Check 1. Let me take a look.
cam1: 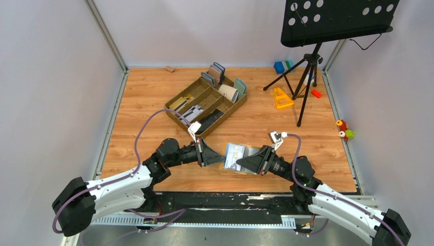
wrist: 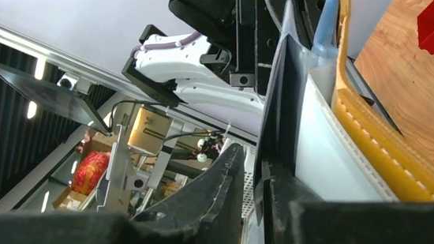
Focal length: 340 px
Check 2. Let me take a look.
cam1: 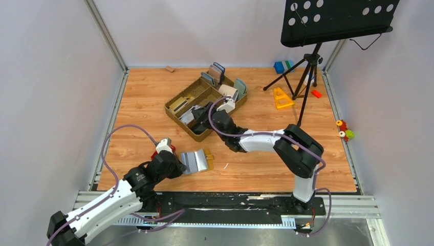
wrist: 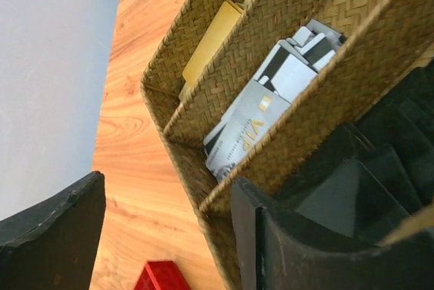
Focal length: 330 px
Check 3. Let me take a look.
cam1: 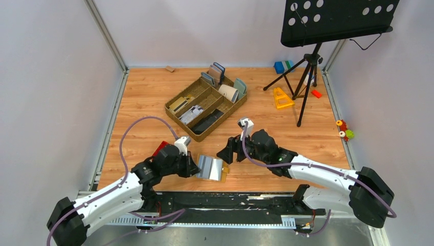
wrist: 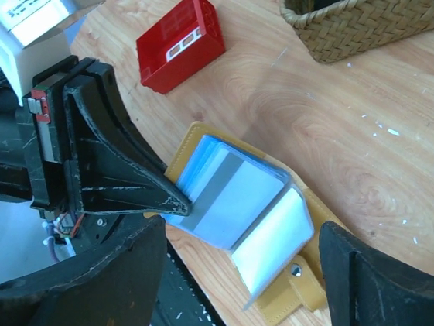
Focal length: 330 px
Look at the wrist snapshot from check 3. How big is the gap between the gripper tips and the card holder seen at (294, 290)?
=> 12.4 centimeters.
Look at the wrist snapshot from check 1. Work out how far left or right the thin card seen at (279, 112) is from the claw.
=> Right 1.2 centimeters.
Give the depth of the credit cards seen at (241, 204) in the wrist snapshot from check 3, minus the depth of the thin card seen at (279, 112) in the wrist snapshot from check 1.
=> 10.8 centimeters.
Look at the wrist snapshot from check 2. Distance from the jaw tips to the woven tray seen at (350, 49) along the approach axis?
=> 6.2 centimeters.
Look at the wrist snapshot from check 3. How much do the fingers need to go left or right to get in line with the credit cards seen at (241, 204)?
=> Left 0.5 centimeters.
